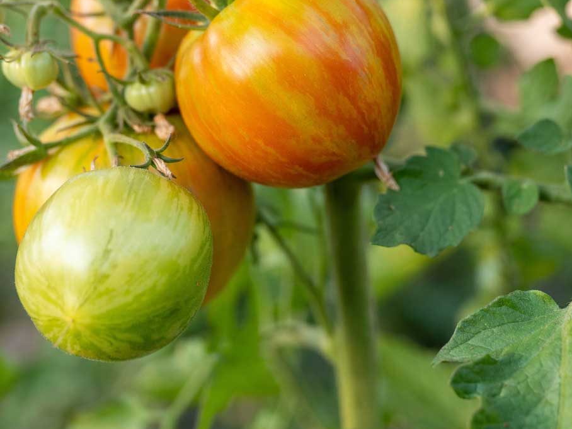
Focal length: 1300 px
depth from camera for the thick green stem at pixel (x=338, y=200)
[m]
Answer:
about 0.462 m
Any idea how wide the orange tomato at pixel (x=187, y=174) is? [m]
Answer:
about 0.075 m
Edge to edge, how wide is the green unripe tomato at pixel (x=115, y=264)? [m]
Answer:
about 0.060 m
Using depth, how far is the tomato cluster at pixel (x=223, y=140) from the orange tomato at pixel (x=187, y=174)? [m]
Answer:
about 0.023 m
